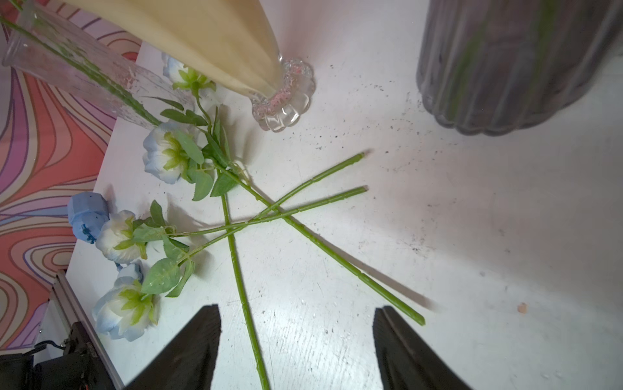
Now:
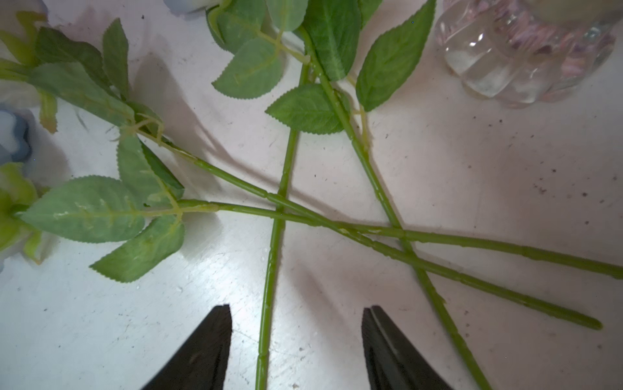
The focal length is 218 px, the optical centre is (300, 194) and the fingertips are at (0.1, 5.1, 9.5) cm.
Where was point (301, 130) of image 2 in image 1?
[223, 194]
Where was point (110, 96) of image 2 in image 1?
[155, 228]
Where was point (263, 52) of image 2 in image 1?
[202, 175]
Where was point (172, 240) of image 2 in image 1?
[190, 270]
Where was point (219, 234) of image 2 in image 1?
[213, 260]
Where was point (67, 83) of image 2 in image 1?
[142, 233]
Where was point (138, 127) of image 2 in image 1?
[167, 233]
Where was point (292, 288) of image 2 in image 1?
[246, 265]
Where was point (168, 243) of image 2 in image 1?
[191, 273]
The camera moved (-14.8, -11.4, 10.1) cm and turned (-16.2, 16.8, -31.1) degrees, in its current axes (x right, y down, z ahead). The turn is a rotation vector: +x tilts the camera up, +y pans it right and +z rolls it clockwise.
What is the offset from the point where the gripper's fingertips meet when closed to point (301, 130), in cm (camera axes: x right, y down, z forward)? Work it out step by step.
Match in image 1: (223, 194)
Lens distortion: small
With the camera's turn undone = (223, 194) rotated by (16.2, -16.8, 31.1) degrees = (167, 57)
Shift in x = 167 - 301 = -134 px
Pixels from centre = 167 - 300 = -133 px
Depth = (focal length * move right - pixels from centre * move ahead) / shift = (218 * (-14.8) - (-133) * 10.1) / (-134) = (-3226.4 - (-1343.3)) / (-134) = -1883.1 / (-134) = 14.1 cm
Right of the camera: about 0.0 cm
Down from the camera: about -3.8 cm
From the fingertips = (right, down, depth) - fingertips = (0.0, -3.8, 14.1) - (0.1, 5.1, 9.5) = (-0.1, -8.9, 4.6) cm
Is that point where the fingertips would close? no
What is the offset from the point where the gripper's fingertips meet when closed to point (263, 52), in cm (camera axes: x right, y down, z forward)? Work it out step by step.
Match in image 1: (202, 175)
Lens distortion: small
With the camera's turn undone = (202, 175) rotated by (16.2, -16.8, 31.1) degrees = (149, 14)
Shift in x = 149 - 263 = -114 px
Pixels from centre = 149 - 300 = -151 px
Depth = (focal length * move right - pixels from centre * move ahead) / shift = (218 * (-14.8) - (-151) * 10.1) / (-114) = (-3226.4 - (-1525.1)) / (-114) = -1701.3 / (-114) = 14.9 cm
Right of the camera: about -2.6 cm
Down from the camera: about -9.0 cm
From the fingertips = (right, down, depth) - fingertips = (-2.6, -9.0, 14.9) - (0.1, 5.1, 9.5) = (-2.7, -14.1, 5.4) cm
Is that point where the fingertips would close? no
